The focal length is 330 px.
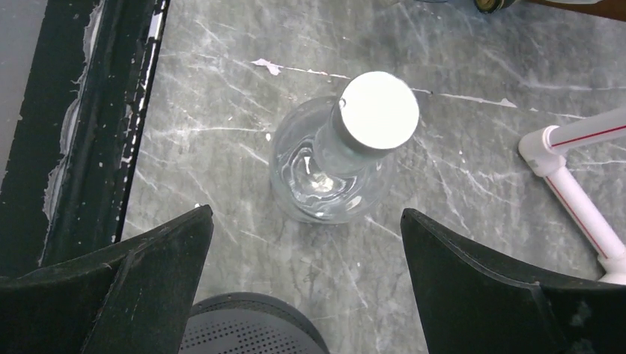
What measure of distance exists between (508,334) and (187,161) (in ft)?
1.109

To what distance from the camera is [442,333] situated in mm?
98

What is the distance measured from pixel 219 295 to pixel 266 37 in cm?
29.1

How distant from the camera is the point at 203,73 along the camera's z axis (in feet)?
1.194

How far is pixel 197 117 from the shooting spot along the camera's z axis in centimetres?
35.7

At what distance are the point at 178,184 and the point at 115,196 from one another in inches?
2.51

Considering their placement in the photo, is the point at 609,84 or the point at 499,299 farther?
the point at 609,84

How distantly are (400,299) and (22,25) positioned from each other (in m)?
0.503

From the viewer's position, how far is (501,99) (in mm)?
398

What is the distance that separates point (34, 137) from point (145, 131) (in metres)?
0.107

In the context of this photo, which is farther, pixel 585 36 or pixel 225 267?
pixel 585 36

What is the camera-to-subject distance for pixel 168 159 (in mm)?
348

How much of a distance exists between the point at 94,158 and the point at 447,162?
1.277 ft

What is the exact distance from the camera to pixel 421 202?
0.371 m

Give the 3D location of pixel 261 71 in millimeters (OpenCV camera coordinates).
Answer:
(-59, -121, 371)

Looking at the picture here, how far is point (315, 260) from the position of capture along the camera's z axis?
351mm

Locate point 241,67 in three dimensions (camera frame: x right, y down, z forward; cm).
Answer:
(-8.1, -12.4, 36.9)

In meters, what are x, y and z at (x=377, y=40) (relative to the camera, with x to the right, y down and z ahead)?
(0.078, -0.166, 0.391)

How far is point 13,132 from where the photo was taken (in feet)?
1.089

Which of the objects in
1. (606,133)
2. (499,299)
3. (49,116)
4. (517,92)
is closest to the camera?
(499,299)

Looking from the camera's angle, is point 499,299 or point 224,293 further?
point 224,293

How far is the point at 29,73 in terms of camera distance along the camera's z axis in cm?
34.0

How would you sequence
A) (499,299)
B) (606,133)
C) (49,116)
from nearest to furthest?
1. (499,299)
2. (606,133)
3. (49,116)
